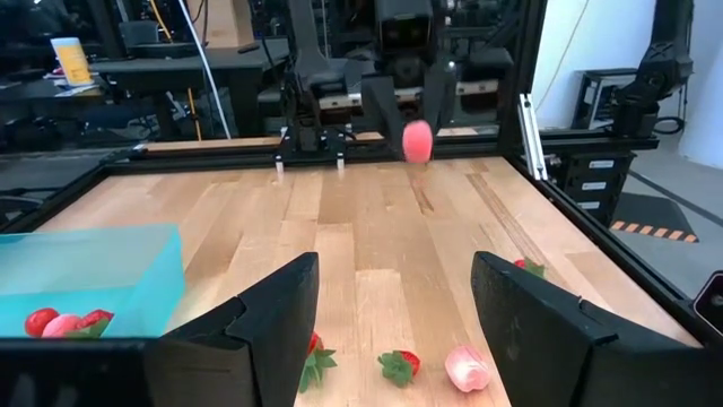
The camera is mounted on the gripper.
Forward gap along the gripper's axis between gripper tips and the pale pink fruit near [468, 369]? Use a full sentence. In the gripper's forward direction, the gap from the tips to the pale pink fruit near [468, 369] measures 10.6 cm.
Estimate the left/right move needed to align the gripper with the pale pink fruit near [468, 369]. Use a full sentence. Measured sideways from the fingers, the position of the pale pink fruit near [468, 369] is 6.2 cm to the right.
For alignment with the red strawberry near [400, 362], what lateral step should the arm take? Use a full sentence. Measured sideways from the fingers, the position of the red strawberry near [400, 362] is 1.6 cm to the right.
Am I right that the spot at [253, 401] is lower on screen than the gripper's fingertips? Yes.
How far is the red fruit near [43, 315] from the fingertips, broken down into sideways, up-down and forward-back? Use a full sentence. The end effector reaches the red fruit near [43, 315] with its fingertips after moving 29.1 cm to the left, 14.2 cm down and 16.7 cm forward.
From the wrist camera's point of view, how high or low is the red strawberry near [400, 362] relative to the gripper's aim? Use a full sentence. Measured in the wrist cam image, the red strawberry near [400, 362]'s vertical distance from the end effector's aim line is 14.2 cm down.
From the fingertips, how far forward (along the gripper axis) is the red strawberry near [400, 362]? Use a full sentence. The forward distance from the fingertips along the tool axis to the red strawberry near [400, 362] is 11.6 cm.
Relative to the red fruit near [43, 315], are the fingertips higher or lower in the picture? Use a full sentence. In the picture, the fingertips appear higher than the red fruit near [43, 315].
